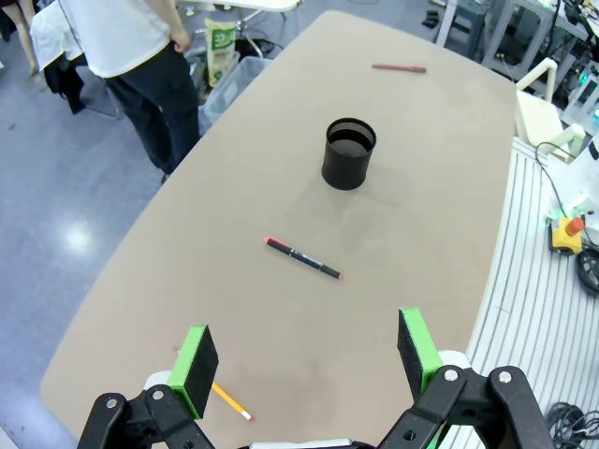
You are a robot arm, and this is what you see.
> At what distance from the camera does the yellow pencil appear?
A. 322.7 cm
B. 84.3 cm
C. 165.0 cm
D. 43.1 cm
D. 43.1 cm
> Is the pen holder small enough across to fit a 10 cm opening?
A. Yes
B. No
A. Yes
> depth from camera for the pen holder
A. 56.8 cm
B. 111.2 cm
A. 56.8 cm
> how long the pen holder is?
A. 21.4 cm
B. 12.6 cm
B. 12.6 cm
